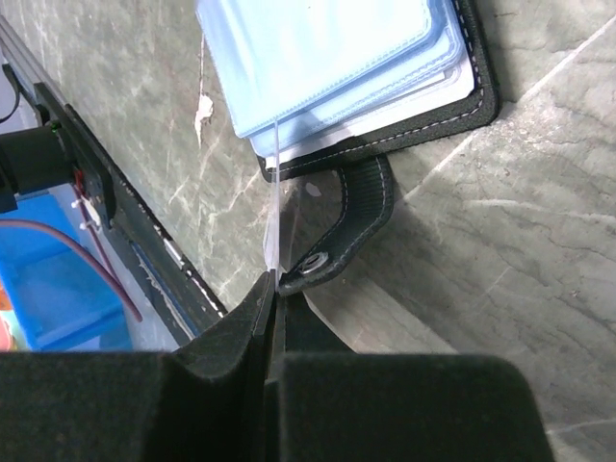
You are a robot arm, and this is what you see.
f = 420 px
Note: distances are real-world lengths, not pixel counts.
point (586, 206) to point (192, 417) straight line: 0.091 m
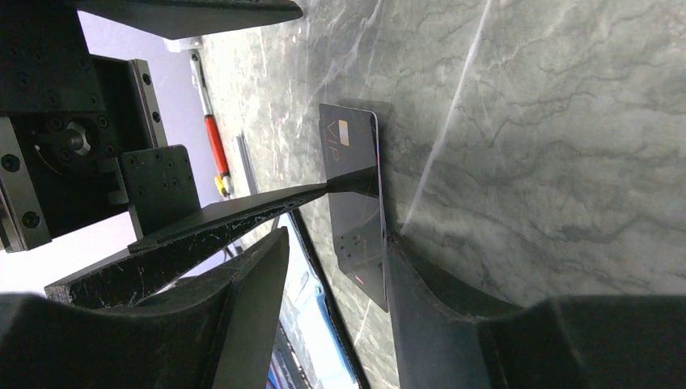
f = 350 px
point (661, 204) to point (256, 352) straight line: 0.100 m
